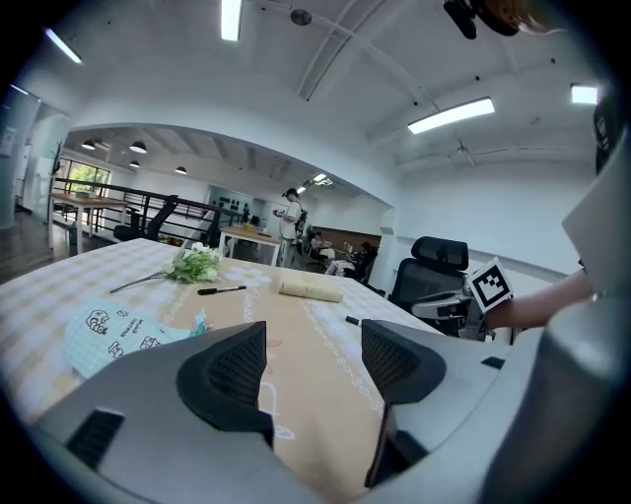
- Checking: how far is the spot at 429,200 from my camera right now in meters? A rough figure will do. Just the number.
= 2.9
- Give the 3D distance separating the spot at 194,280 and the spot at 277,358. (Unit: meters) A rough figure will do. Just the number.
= 0.3
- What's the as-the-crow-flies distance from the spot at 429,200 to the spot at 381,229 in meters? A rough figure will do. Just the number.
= 1.5
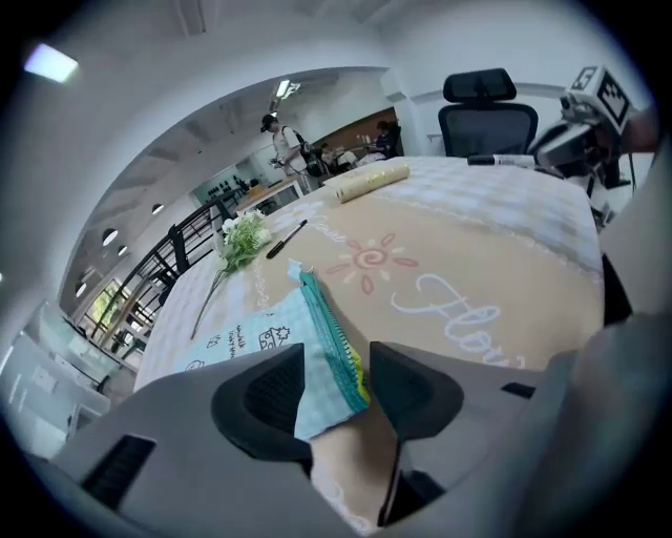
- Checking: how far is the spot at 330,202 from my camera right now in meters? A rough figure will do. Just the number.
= 0.5
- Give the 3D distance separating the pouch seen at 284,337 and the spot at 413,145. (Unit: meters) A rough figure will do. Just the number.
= 4.0
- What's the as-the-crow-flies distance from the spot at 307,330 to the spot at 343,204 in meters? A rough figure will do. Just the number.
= 0.4
